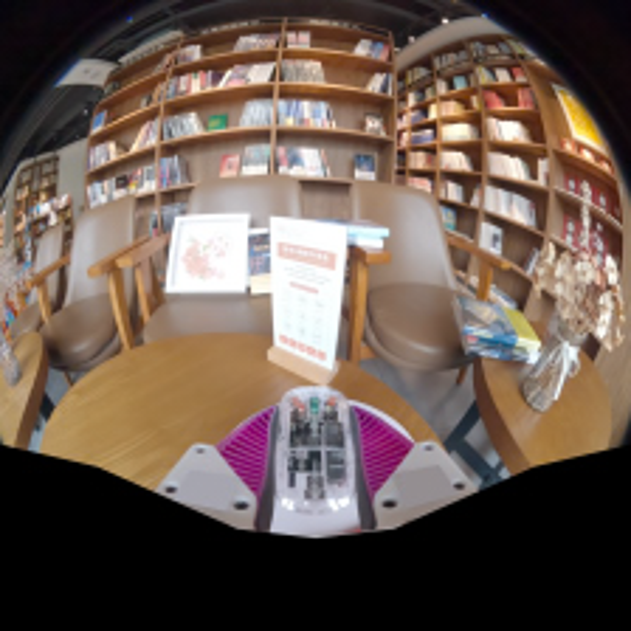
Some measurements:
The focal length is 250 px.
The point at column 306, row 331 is 0.07 meters above the table.
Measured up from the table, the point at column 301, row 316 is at 0.09 meters.
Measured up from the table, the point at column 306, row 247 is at 0.19 meters.
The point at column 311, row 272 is 0.16 meters above the table.
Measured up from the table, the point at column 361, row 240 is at 0.12 meters.
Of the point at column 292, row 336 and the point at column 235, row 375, the point at column 292, row 336 is higher.
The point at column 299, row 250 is 0.18 meters above the table.
